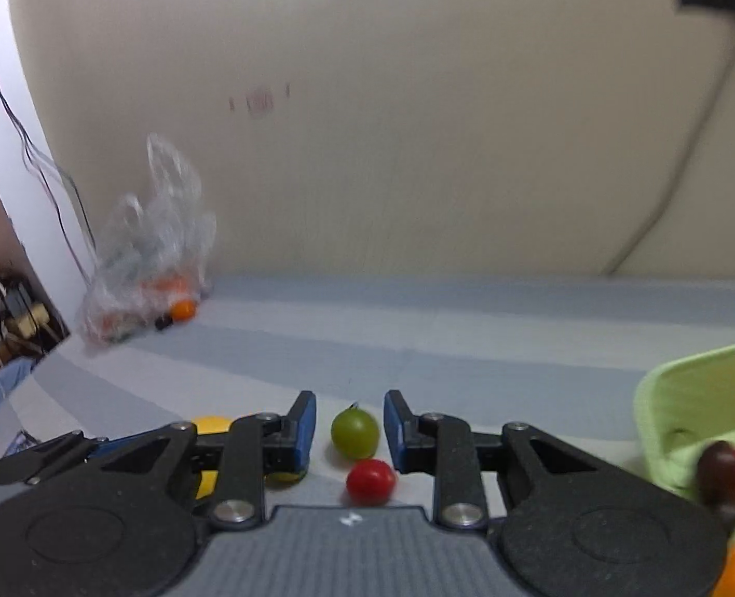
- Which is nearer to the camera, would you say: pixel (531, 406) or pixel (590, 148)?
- Pixel (531, 406)
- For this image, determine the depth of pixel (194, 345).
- 36.3 centimetres
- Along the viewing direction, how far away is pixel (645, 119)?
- 24.3 centimetres
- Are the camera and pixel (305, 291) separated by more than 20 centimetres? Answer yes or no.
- Yes
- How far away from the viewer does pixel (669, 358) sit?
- 19.0 centimetres
